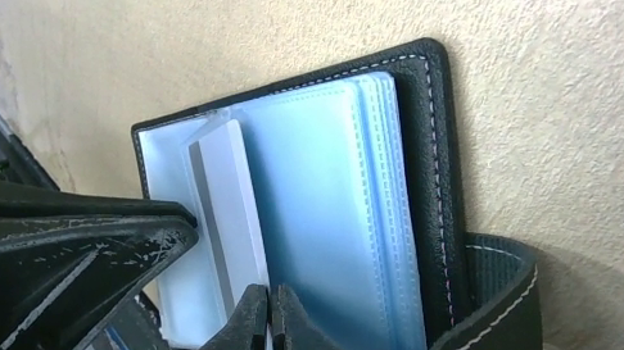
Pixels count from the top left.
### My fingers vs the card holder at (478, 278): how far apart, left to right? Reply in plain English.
The side-to-side move that centers the gripper on the card holder at (478, 278) is 1.8 inches to the right.

